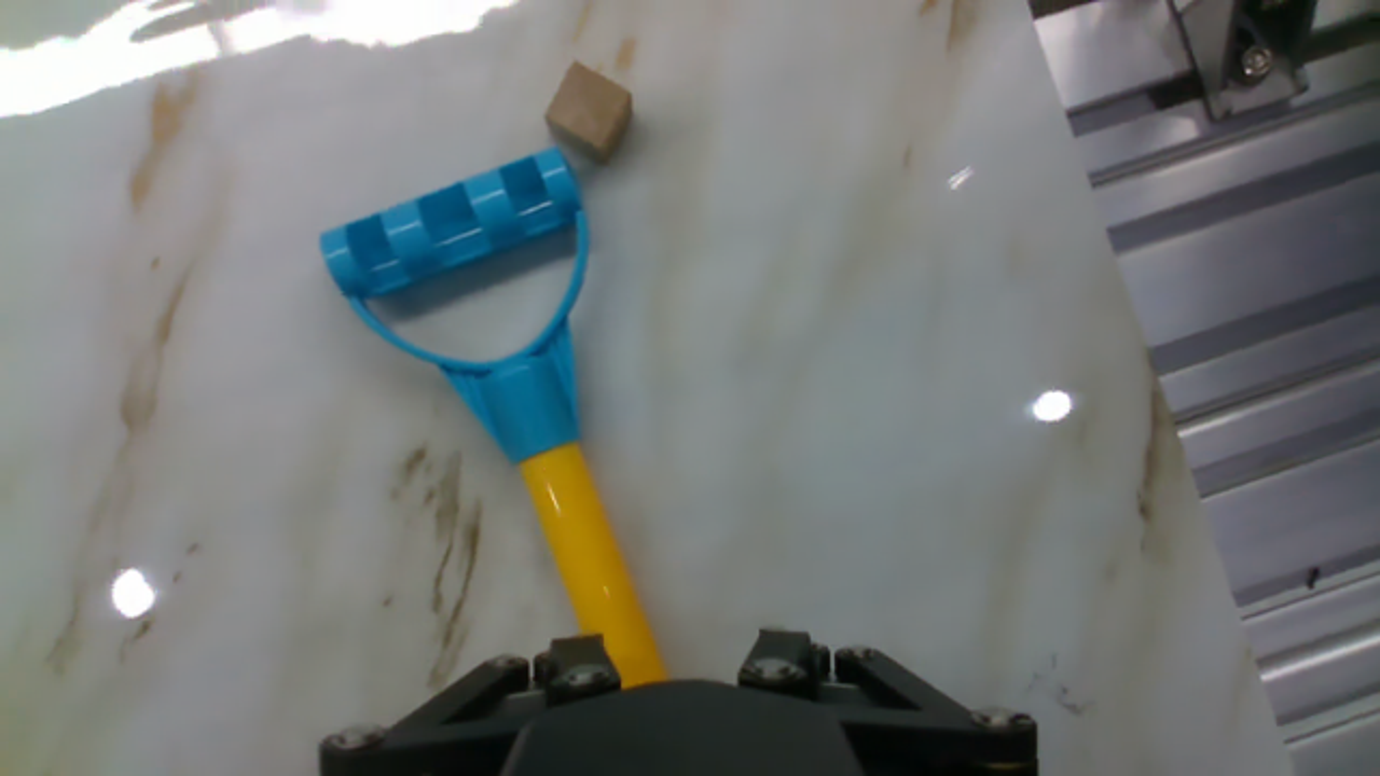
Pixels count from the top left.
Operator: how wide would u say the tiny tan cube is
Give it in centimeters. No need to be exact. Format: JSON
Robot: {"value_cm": 2}
